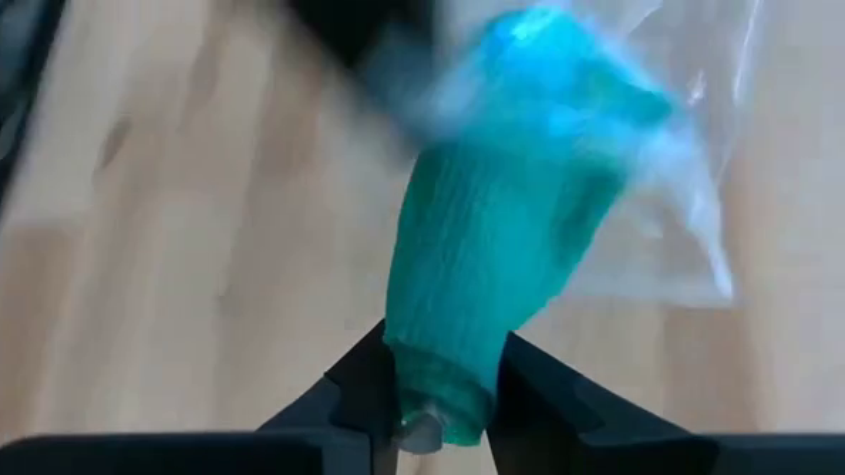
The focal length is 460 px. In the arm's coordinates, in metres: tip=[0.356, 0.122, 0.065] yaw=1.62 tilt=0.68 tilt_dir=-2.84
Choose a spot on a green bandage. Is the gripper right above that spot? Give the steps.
Green bandage: at (505, 214)
Where the gripper would land: (442, 335)
Gap right in the picture ≈ 0.016 m
Gap up in the picture ≈ 0.017 m
Picture right, in the arm's axes = (cos(yaw), sin(yaw)) = (cos(1.62), sin(1.62)) = (-0.049, 0.999)
Picture up, in the arm's axes = (-sin(yaw), cos(yaw)) = (-0.999, -0.049)
Move = gap right × picture right + gap up × picture up = 0.016 × (-0.049, 0.999) + 0.017 × (-0.999, -0.049) = (-0.018, 0.015) m
Goal = tip + move = (0.356, 0.122) + (-0.018, 0.015) = (0.338, 0.137) m
Distance to move = √((-0.018)² + 0.015²) = 0.023 m
Lined up (within 0.02 m)? 0.023 ≥ 0.02, so no
